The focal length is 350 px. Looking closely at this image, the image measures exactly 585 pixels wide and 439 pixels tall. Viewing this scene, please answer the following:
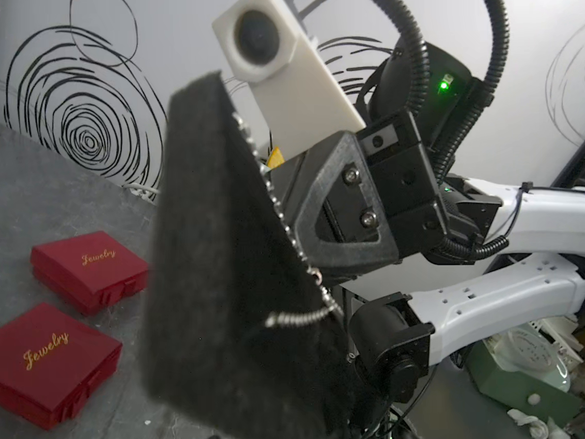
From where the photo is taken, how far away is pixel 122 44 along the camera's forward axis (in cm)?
63.2

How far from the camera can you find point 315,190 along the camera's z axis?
13.6 centimetres

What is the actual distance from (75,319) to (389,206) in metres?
0.31

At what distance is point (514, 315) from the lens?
367mm

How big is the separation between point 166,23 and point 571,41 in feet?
2.13

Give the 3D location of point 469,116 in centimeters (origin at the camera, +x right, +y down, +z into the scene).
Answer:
(12.4, -6.6, 24.2)

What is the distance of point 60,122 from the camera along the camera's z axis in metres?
0.69

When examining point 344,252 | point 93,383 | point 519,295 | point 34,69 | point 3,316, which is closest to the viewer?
point 344,252

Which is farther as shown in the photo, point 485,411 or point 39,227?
point 485,411

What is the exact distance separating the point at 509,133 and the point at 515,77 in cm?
8.2

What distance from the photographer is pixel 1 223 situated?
1.419 ft

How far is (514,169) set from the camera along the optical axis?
60.3 centimetres

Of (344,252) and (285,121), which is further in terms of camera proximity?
(285,121)

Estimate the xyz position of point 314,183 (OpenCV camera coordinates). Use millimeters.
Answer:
(9, -13, 138)

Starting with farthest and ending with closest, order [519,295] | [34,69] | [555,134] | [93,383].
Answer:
[34,69], [555,134], [519,295], [93,383]

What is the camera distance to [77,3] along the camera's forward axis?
623 millimetres

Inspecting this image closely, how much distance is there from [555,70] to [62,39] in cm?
82.5

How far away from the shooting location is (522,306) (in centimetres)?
36.6

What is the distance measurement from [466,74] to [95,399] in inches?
14.78

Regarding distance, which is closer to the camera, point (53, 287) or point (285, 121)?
point (285, 121)

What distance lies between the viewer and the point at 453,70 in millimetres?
221

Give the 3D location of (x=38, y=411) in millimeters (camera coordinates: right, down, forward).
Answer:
(-189, 135, 262)

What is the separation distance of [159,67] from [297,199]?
0.60 m
